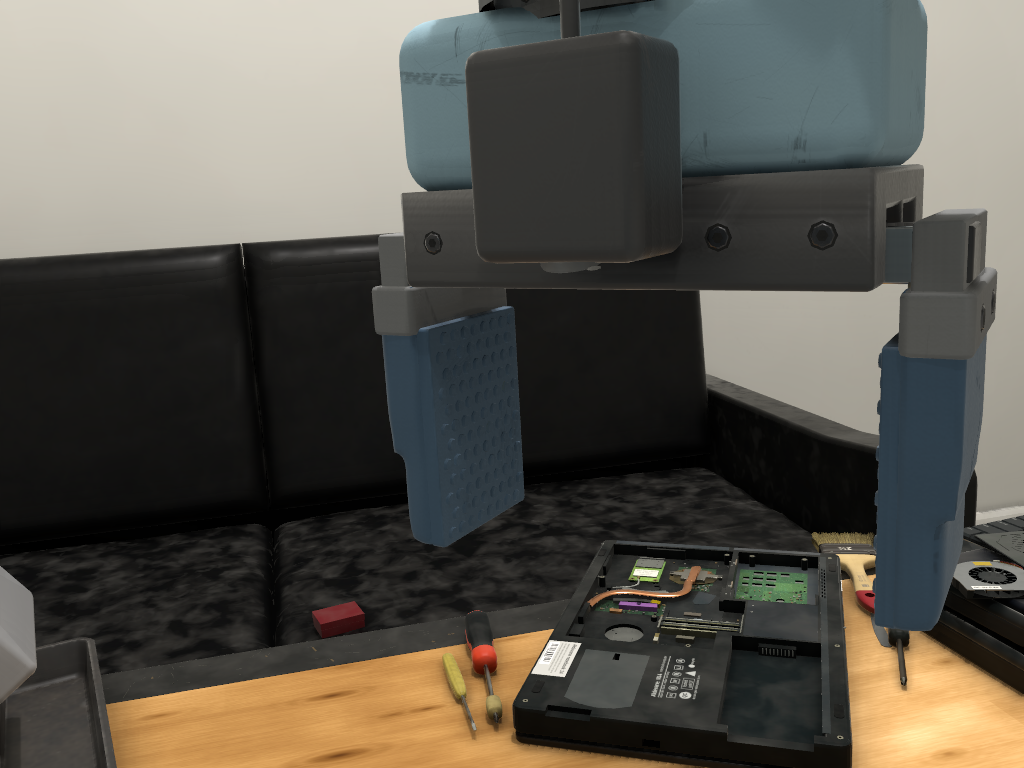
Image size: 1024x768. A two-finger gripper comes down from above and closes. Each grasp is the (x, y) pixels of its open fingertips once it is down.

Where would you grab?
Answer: [[437, 691], [475, 684]]

